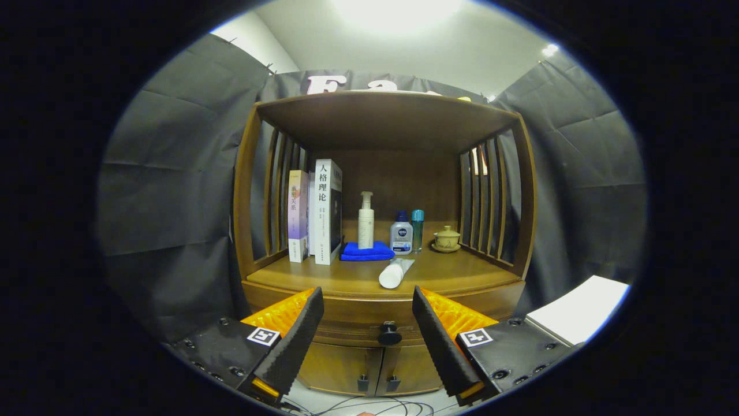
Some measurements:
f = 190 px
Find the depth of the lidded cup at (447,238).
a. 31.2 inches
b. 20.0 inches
b
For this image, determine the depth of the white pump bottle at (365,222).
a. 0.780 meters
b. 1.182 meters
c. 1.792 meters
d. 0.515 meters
d
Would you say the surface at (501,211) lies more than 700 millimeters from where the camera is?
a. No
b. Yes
a
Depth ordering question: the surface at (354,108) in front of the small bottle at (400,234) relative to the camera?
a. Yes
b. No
a
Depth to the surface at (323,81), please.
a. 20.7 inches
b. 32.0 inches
b
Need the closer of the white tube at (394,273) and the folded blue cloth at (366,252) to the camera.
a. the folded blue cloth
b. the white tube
b
